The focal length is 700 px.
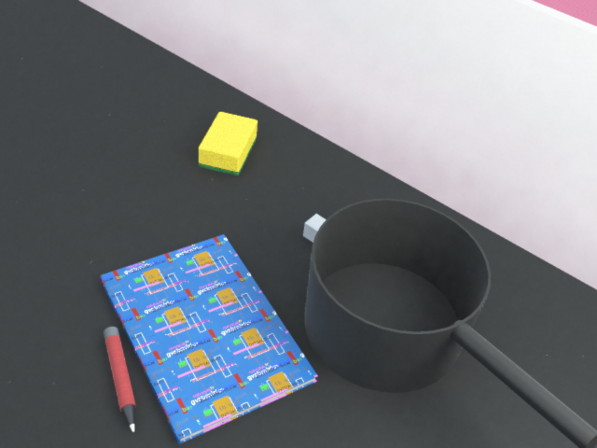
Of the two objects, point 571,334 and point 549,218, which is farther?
point 549,218

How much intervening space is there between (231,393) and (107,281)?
21.6 centimetres

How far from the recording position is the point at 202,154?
1.008 m

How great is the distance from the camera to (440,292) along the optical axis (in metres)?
0.891

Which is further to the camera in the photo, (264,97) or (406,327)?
(264,97)

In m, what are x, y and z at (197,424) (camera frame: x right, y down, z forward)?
(-0.105, 0.207, 0.725)

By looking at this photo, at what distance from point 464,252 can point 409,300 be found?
98mm

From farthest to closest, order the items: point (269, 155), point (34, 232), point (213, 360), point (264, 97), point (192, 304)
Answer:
point (264, 97) → point (269, 155) → point (34, 232) → point (192, 304) → point (213, 360)

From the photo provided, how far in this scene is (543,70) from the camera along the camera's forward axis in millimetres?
1016

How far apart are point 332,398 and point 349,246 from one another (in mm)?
197

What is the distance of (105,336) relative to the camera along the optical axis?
789 mm

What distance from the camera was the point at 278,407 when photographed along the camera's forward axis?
76.0 cm

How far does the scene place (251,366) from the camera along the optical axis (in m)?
0.780

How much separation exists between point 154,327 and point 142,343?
2.5 centimetres

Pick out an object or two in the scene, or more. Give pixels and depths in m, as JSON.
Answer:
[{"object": "pot", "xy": [409, 291], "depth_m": 0.888}, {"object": "sponge", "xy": [228, 143], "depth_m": 1.013}, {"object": "book", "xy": [205, 336], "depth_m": 0.803}, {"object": "marker", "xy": [120, 374], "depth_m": 0.753}]

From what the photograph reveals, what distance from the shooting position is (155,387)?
751 millimetres

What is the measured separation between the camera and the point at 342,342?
2.463 feet

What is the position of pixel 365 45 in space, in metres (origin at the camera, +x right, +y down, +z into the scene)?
(0.115, -0.307, 1.199)
